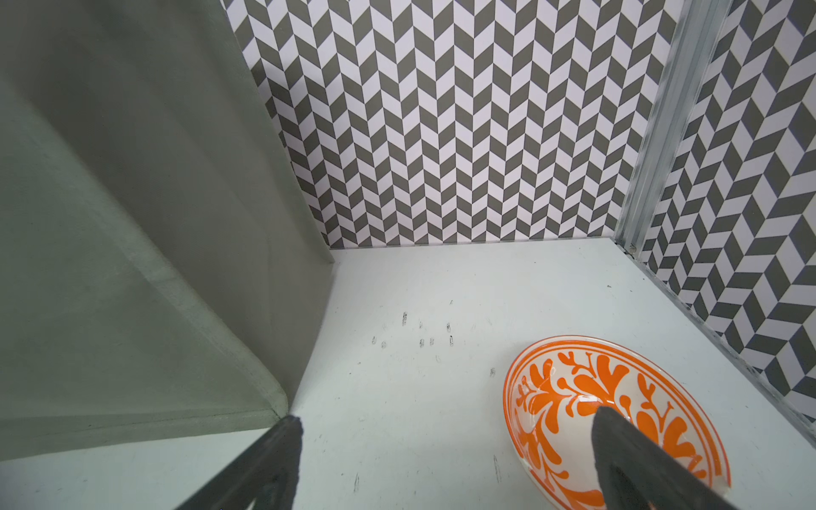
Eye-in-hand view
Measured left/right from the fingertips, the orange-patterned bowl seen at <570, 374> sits 11.0 centimetres right.
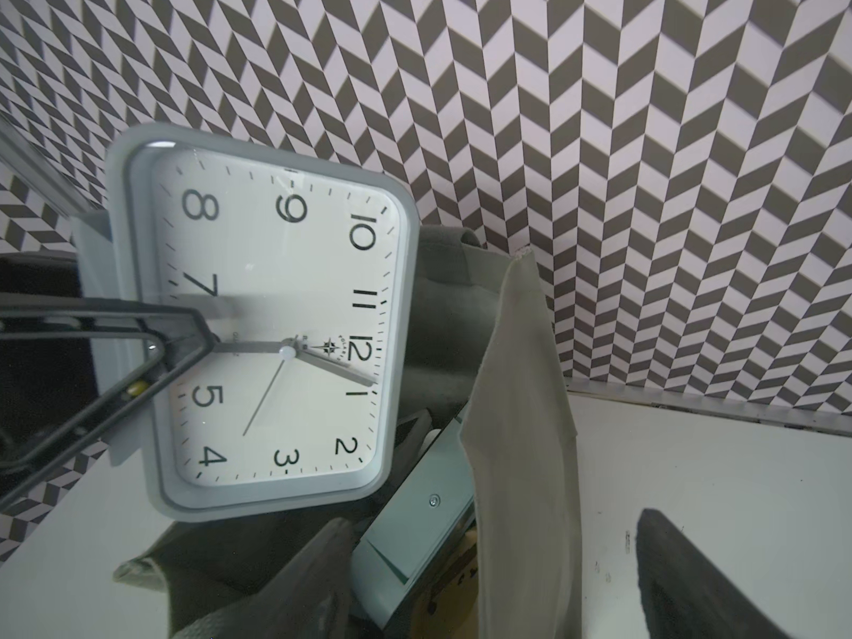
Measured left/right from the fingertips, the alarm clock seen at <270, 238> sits 8.6 centimetres left.
